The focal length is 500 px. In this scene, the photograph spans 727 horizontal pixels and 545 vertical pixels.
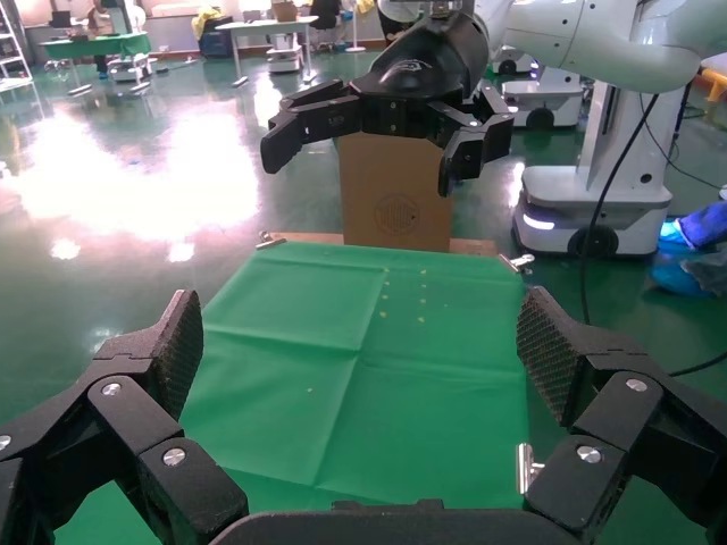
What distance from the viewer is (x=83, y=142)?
3.929 metres

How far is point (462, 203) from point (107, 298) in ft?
6.892

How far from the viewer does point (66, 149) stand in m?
3.835

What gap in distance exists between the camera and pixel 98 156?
3694mm

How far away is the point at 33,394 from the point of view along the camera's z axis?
178.2 centimetres

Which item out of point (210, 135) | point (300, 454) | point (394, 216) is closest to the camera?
point (300, 454)

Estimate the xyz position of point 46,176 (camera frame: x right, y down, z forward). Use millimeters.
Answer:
(-2296, -695, 3400)

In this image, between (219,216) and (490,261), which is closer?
(490,261)

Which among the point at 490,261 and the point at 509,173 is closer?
the point at 490,261

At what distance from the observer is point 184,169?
11.485 feet

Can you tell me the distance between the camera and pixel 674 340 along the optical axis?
1.960 m

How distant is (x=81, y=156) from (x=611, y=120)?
142.74 inches

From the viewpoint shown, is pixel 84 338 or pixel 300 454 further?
pixel 84 338

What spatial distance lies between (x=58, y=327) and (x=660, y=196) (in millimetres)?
2701

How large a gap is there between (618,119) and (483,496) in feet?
6.191

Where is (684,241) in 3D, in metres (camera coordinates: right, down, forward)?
(1.404, -0.136, 2.268)

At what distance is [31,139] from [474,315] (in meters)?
4.513

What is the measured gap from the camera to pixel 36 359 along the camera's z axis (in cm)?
193.4

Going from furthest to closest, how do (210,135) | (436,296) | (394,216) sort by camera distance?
(210,135) > (394,216) > (436,296)

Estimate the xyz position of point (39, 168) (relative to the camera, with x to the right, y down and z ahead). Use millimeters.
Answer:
(-2416, -775, 3498)

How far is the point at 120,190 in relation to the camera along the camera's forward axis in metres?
3.232

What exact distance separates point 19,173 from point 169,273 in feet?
6.485

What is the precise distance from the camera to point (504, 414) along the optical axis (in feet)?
2.422
